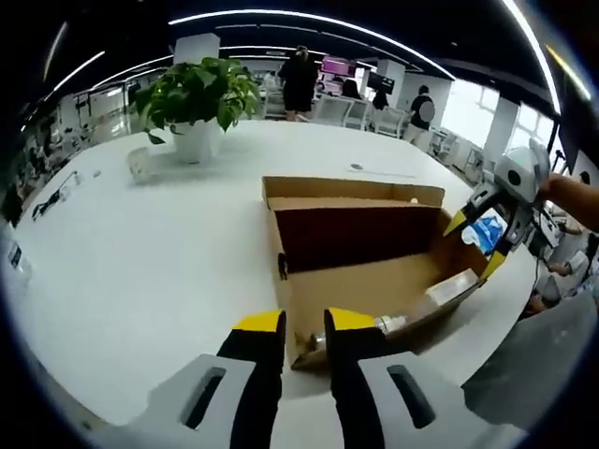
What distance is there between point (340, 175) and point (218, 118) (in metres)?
0.338

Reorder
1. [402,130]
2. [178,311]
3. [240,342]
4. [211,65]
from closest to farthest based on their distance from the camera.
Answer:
[240,342] → [178,311] → [211,65] → [402,130]

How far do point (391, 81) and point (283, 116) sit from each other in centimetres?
238.4

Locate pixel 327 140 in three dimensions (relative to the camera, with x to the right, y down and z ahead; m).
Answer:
(0.083, -0.332, 0.758)

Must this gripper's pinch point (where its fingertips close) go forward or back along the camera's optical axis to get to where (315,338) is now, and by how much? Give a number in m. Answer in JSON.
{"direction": "forward", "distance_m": 0.046}

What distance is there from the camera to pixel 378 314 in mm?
222

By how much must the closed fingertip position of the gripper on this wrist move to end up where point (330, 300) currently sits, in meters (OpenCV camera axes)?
(0.033, 0.048, 0.108)

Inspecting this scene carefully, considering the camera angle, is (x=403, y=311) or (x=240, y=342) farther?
(x=403, y=311)

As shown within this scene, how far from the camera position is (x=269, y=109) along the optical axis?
269.5 centimetres

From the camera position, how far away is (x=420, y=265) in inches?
11.69

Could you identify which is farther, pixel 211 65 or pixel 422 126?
pixel 422 126

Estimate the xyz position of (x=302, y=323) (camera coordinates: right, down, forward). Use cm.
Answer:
(-0.4, 11.5, 20.5)

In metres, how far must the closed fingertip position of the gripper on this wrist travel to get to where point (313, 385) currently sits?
0.121

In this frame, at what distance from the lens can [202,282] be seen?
0.223 m

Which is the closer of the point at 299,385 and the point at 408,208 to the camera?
the point at 299,385

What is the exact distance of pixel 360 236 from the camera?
0.272 metres

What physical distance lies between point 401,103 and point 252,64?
5119 mm

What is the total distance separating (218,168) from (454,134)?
208.21 inches

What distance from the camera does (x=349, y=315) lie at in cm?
9.6

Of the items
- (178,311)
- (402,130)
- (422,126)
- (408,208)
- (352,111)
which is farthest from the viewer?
(402,130)

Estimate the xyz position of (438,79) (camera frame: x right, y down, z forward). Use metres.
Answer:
(4.035, -4.352, 3.831)

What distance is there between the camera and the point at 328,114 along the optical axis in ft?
6.396

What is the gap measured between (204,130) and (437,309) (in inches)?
22.82

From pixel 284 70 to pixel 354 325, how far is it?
9.640 feet

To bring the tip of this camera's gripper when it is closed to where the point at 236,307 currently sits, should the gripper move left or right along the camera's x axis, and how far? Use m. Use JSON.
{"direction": "left", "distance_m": 0.081}

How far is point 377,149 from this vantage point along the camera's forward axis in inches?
31.66

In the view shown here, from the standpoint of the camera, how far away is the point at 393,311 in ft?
0.741
